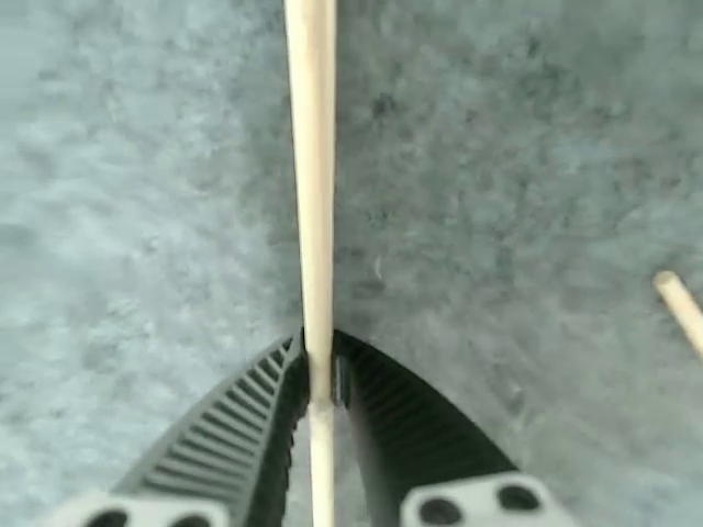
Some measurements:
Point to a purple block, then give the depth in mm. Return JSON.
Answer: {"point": null, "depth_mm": null}
depth from camera for the point at [426, 445]
[mm] Return JSON.
Answer: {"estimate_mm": 88}
Point to a held chopstick, then give the depth in mm. Return JSON.
Answer: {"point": [313, 165], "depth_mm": 94}
